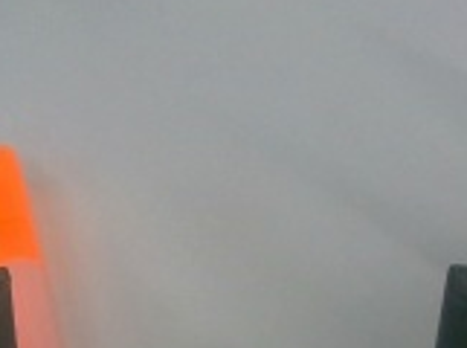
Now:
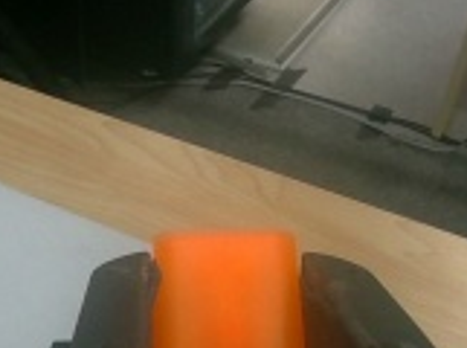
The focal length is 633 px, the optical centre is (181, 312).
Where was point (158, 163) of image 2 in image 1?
out of view
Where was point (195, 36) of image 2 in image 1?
out of view
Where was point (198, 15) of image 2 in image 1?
out of view
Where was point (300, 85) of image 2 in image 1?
out of view
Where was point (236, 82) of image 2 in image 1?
out of view
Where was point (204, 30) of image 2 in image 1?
out of view
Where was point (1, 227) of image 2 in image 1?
out of view
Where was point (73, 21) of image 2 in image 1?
out of view
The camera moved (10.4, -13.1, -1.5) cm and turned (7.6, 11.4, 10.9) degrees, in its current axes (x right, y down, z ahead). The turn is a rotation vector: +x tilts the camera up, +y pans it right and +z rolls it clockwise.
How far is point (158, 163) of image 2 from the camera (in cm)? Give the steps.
In image 1: out of view, so can't triangulate
Depth by eye ≈ 38.3 cm
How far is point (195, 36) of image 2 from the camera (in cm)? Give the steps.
In image 1: out of view, so can't triangulate
Depth by eye ≈ 157.0 cm
